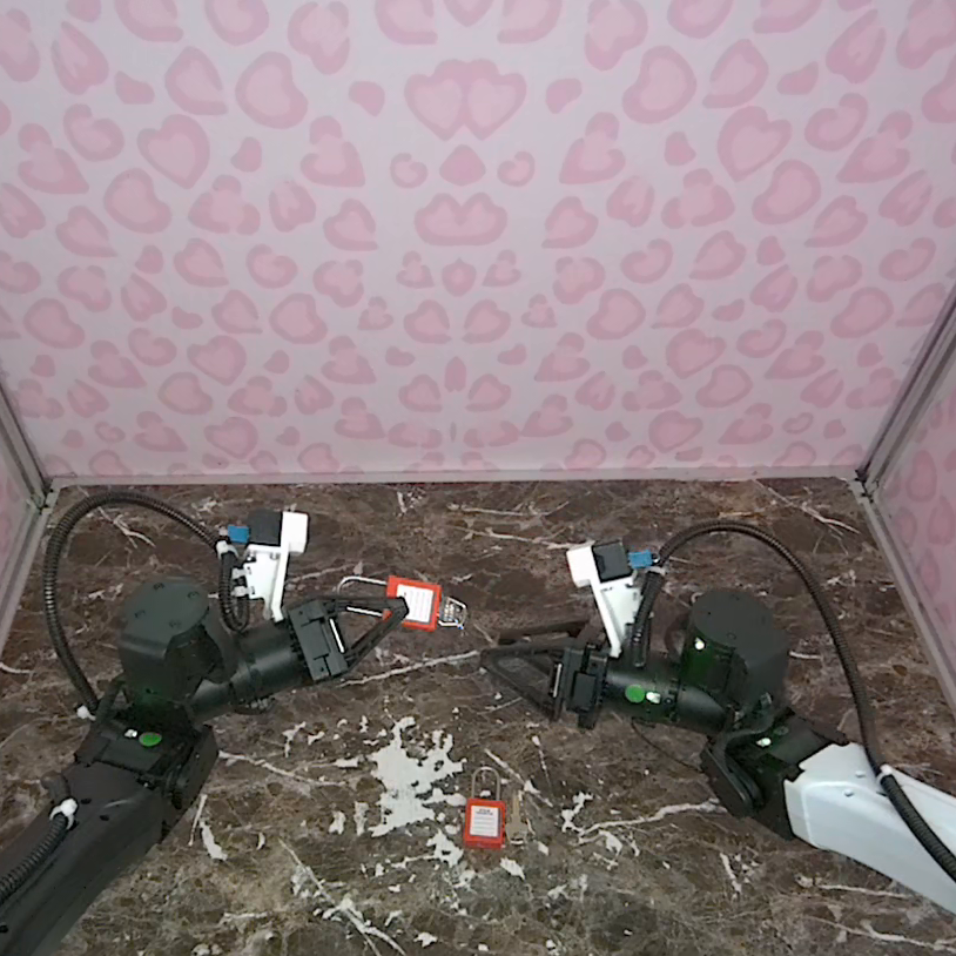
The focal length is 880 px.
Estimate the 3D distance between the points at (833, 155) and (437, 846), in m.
0.834
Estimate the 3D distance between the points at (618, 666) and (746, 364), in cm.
61.1
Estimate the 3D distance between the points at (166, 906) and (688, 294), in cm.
89.5
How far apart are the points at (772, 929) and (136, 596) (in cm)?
67.4
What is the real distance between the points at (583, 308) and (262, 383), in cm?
41.7
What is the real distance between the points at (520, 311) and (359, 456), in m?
0.309
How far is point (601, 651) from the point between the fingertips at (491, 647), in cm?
10.7
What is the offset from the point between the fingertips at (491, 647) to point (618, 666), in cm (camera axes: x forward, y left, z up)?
-5.8, -9.5, -0.9
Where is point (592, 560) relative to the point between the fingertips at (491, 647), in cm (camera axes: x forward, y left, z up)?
-5.8, -7.5, 7.5
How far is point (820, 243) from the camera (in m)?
1.000
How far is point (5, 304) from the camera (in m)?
1.051
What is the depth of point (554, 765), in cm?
95.3
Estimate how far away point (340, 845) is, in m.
0.902
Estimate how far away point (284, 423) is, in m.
1.198
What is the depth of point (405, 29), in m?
0.843
